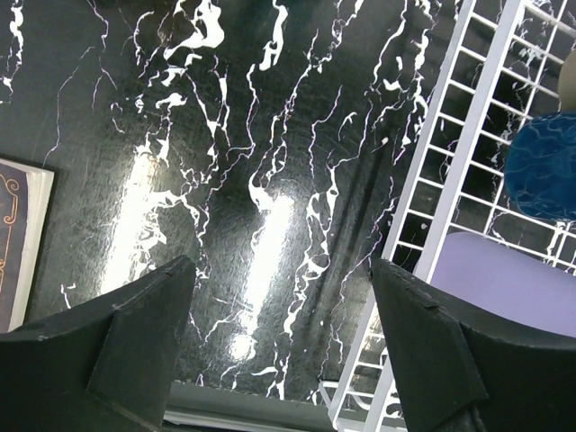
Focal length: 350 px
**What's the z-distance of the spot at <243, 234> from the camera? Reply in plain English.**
The spot at <243, 234> sits about 298 mm away.

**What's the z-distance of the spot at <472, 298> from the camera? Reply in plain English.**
The spot at <472, 298> sits about 228 mm away.

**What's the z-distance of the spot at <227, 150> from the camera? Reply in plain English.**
The spot at <227, 150> sits about 285 mm away.

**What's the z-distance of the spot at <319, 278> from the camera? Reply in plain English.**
The spot at <319, 278> sits about 318 mm away.

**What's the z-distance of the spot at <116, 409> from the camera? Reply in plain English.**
The spot at <116, 409> sits about 81 mm away.

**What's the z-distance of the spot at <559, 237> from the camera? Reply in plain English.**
The spot at <559, 237> sits about 370 mm away.

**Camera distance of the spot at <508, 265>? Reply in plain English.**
I'd estimate 227 mm.

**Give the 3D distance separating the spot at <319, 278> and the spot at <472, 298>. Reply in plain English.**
approx 130 mm

